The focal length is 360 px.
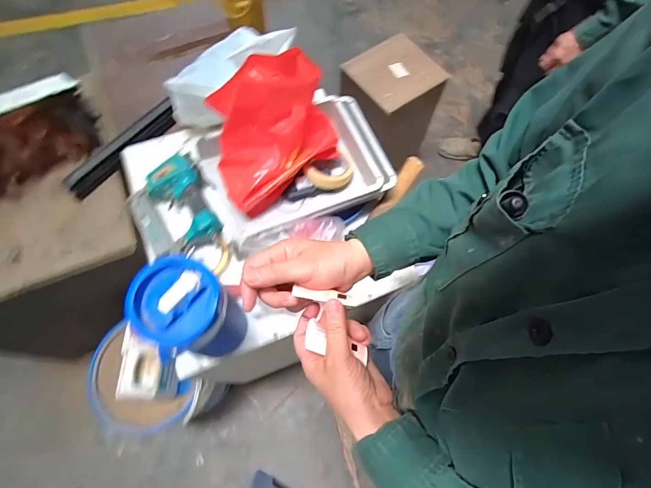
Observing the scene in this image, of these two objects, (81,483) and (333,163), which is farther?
(81,483)

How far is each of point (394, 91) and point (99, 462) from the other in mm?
1458

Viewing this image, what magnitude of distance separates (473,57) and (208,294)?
173.5cm

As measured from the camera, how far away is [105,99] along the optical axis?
0.923 meters

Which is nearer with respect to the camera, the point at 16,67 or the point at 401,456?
the point at 401,456

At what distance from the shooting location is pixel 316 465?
1.144 m

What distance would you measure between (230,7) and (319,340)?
81.4cm

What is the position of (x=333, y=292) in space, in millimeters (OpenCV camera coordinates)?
(8, 50, 373)

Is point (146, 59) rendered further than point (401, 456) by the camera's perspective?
Yes

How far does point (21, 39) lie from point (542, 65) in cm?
202.2

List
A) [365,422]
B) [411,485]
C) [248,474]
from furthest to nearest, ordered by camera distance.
1. [248,474]
2. [365,422]
3. [411,485]

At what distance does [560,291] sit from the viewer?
215mm

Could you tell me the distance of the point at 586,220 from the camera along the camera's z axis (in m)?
0.198

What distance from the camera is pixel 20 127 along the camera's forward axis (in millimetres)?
748

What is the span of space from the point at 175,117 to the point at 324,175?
1.224ft

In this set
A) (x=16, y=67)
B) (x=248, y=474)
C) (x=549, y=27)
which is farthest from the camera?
(x=16, y=67)

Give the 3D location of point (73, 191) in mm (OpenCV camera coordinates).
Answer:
(-557, -116, 790)

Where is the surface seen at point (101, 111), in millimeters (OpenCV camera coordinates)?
(-582, -344, 926)

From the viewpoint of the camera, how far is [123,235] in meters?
0.798

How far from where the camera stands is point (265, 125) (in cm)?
61.6

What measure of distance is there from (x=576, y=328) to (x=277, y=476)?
117.9 centimetres

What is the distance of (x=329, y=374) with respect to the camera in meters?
0.344

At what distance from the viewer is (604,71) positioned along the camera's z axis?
0.801ft
